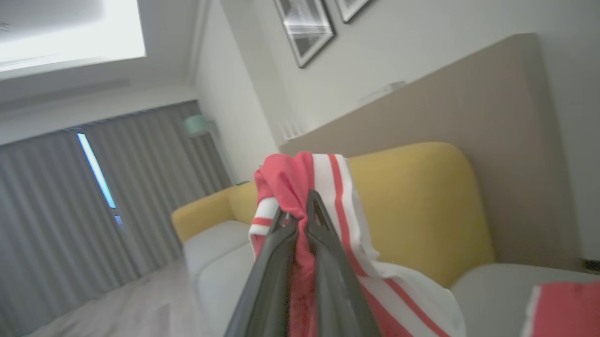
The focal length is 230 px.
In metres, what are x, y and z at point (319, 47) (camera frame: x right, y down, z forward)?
(0.129, -0.871, 1.507)

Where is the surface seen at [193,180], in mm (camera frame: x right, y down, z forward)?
(-1558, 30, 3334)

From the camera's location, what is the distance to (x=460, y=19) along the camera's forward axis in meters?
0.890

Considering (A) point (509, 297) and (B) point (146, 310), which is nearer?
(A) point (509, 297)

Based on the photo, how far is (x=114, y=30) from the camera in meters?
1.990

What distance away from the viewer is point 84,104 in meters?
2.756

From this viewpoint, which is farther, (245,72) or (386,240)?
(245,72)

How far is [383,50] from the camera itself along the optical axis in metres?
1.201

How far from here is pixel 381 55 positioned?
1.214 meters

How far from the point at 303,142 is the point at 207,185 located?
7.660 ft

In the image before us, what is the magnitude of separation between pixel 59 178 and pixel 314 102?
10.367 feet

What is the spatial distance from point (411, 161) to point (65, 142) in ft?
12.410

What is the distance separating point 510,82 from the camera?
24.59 inches

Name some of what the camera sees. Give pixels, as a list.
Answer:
- white-striped garment (287, 178)

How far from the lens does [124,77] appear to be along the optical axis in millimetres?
2722

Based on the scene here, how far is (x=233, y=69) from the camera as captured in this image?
2.037 m

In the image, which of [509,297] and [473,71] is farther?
[473,71]

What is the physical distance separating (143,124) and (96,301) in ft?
7.386
